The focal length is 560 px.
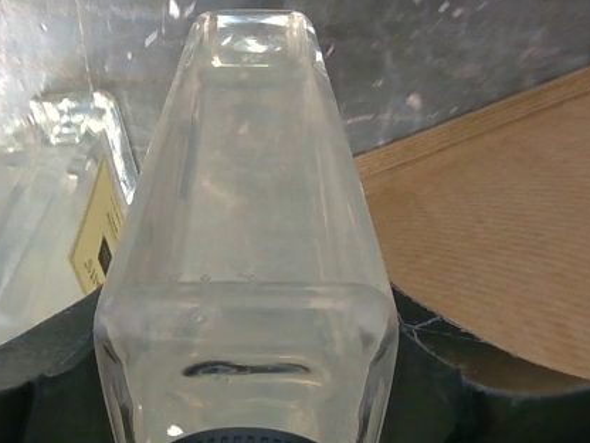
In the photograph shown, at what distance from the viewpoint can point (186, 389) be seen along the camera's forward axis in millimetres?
88

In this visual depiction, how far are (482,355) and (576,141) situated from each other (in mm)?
202

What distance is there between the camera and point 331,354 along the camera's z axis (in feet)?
0.300

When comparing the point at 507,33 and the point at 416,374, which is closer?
the point at 416,374

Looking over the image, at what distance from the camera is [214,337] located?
88 millimetres

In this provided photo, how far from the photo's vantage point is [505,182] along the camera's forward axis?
0.800 feet

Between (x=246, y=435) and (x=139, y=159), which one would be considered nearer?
(x=246, y=435)

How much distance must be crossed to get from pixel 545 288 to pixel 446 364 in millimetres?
129

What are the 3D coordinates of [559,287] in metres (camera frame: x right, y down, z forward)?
(0.088, 0.022, 0.190)

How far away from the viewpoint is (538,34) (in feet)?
0.898

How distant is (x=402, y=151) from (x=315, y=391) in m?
0.218

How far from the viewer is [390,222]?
0.254 m

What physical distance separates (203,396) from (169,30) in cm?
20.0

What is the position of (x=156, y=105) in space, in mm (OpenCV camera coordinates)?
(-68, -56, 265)

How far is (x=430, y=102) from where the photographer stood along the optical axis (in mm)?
285

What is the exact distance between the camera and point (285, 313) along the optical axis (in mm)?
90

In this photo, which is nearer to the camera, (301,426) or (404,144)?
(301,426)
